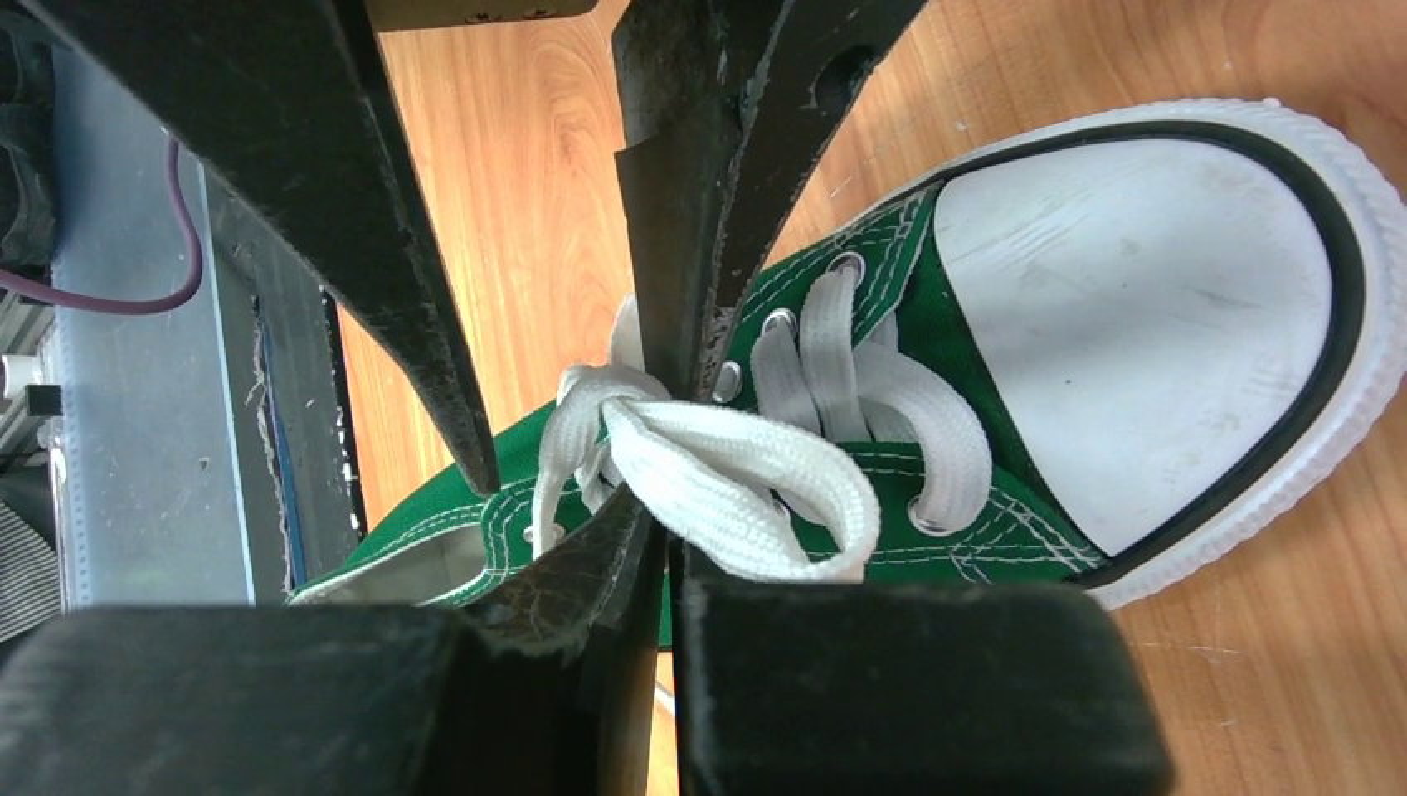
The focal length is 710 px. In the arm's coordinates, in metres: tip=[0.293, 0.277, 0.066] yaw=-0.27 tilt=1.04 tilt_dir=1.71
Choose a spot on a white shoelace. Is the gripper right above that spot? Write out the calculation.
White shoelace: at (701, 456)
Going straight down, the gripper lands at: (790, 464)
Offset right in the picture ≈ 0.029 m, after correcting for the viewing angle (in raw pixels, the point is left of the landing spot)
Offset up in the picture ≈ 0.007 m
Picture right, in the arm's axes = (cos(yaw), sin(yaw)) = (cos(-0.27), sin(-0.27)) = (0.964, -0.267)
Picture up, in the arm's axes = (-sin(yaw), cos(yaw)) = (0.267, 0.964)
Move = offset right * picture right + offset up * picture up = 0.029 * (0.964, -0.267) + 0.007 * (0.267, 0.964) = (0.030, -0.001) m
Goal = tip + move = (0.293, 0.277) + (0.030, -0.001) = (0.323, 0.276) m
Distance to move = sqrt(0.030^2 + (-0.001)^2) = 0.030 m
Lined up (within 0.02 m)? 0.030 >= 0.02, so no
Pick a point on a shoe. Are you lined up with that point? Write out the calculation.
Shoe: at (1067, 365)
Going straight down, the gripper lands at: (790, 464)
Offset right in the picture ≈ 0.074 m
Offset up in the picture ≈ 0.021 m
Picture right, in the arm's axes = (cos(yaw), sin(yaw)) = (cos(-0.27), sin(-0.27)) = (0.964, -0.267)
Picture up, in the arm's axes = (-sin(yaw), cos(yaw)) = (0.267, 0.964)
Move = offset right * picture right + offset up * picture up = 0.074 * (0.964, -0.267) + 0.021 * (0.267, 0.964) = (0.077, 0.000) m
Goal = tip + move = (0.293, 0.277) + (0.077, 0.000) = (0.370, 0.277) m
Distance to move = sqrt(0.077^2 + 0.000^2) = 0.077 m
Lined up (within 0.02 m)? 0.077 >= 0.02, so no
